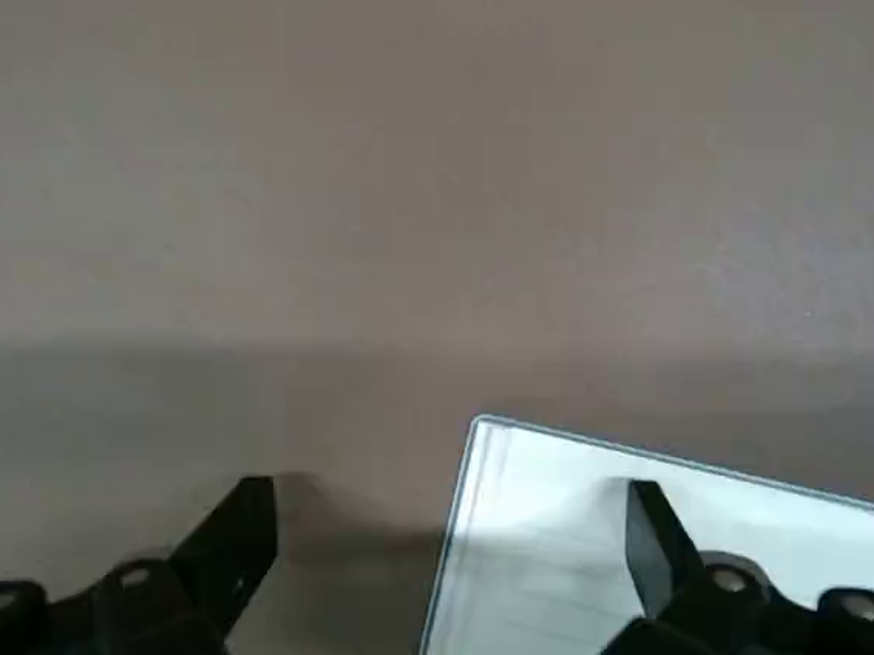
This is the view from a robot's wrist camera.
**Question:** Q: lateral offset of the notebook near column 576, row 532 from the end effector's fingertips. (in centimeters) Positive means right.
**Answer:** 3.0

